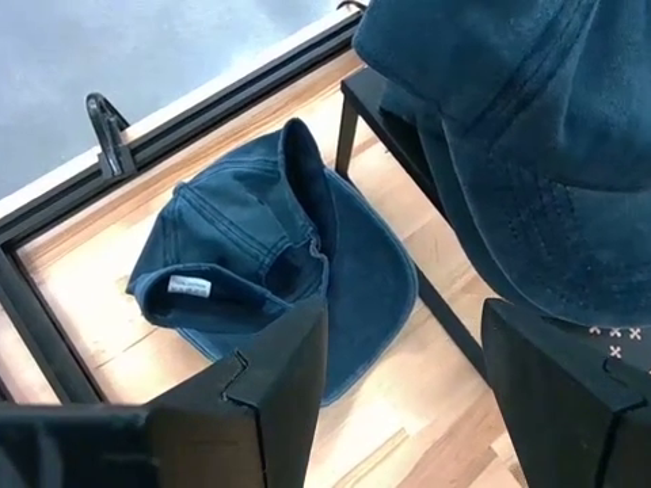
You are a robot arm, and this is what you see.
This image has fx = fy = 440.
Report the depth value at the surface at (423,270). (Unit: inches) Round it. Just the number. 15
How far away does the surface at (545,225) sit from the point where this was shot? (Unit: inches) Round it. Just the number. 7
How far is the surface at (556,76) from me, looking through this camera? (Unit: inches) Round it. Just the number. 6
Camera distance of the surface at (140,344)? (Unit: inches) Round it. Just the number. 14
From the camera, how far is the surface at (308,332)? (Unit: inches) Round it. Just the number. 3
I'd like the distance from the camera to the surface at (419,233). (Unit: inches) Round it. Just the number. 15
